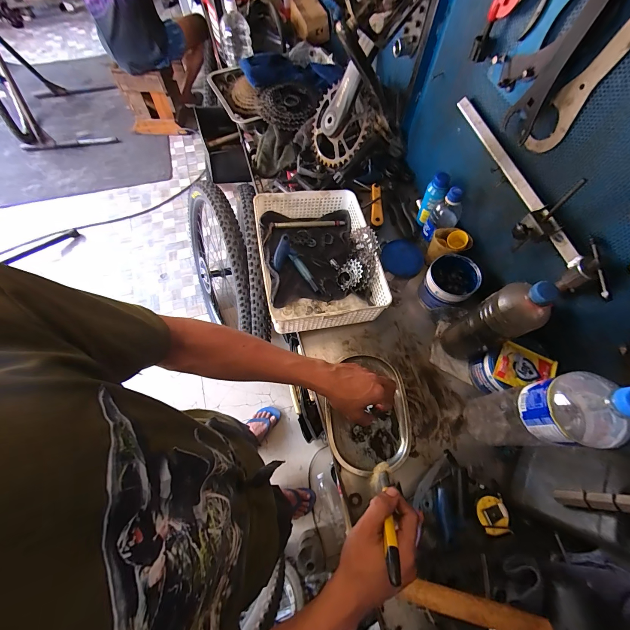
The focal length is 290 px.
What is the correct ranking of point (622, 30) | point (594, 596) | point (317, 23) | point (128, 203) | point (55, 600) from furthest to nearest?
point (128, 203) → point (317, 23) → point (594, 596) → point (622, 30) → point (55, 600)

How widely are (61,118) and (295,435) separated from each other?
262.2 cm

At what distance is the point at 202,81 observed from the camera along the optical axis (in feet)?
6.61

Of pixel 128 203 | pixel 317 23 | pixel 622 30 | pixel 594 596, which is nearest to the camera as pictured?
pixel 622 30

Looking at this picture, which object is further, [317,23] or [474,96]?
[317,23]

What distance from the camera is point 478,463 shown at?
54.3 centimetres

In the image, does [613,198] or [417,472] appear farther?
[417,472]

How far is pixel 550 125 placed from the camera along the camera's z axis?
431 millimetres

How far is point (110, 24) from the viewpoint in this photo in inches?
59.45

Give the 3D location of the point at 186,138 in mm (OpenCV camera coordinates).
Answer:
(-906, -1240, 2045)

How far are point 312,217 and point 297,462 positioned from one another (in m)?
1.04

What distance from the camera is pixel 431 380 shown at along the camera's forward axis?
603mm

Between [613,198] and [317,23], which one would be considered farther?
[317,23]

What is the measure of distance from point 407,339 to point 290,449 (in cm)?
91.5

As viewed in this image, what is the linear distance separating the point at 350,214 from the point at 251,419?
39.83 inches

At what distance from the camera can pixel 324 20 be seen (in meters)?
1.01

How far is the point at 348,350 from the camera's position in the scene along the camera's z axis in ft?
2.04

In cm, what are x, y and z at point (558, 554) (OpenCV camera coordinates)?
(36.8, 36.1, 44.0)

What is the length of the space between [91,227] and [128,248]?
0.26m

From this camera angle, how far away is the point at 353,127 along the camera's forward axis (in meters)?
0.51

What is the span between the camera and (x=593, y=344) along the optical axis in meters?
0.46

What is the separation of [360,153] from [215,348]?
43.4cm

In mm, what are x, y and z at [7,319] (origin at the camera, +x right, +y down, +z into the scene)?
(-208, 3, 197)
